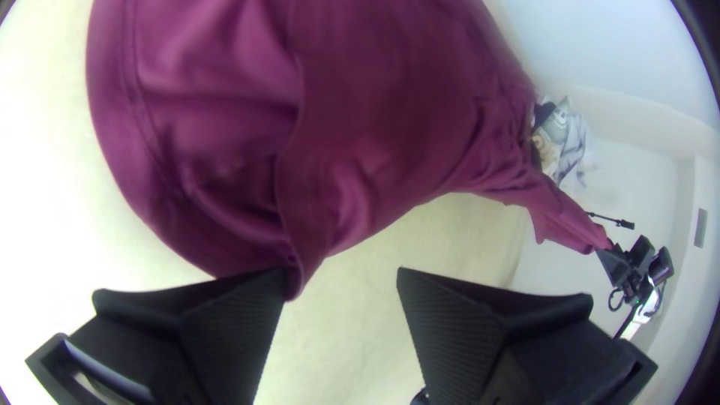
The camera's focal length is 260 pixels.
Input: How far into the scene is the spot at (382, 118), counting from the camera? In centimeters, please. Digits only.
Output: 13.4
Input: At what distance from the camera does the spot at (563, 185) appear? In centimeters, please. Digits only.
Output: 51.1
Input: How far is the spot at (327, 18) from where the picture was taken? In centimeters, please. Digits only.
Output: 10.9
Input: Find the distance between the spot at (175, 19) and the camera. In centimeters, please. Digits only.
Output: 6.9
Input: The spot at (292, 194) closer than 20 centimeters to the lens?
Output: yes
Input: Estimate the true distance between the spot at (175, 19) and the spot at (327, 18). In centimeters, please. Digits only.
Output: 7.6
Input: Depth of the spot at (286, 69) from the viewer? In centimeters, please. Digits only.
Output: 10.1
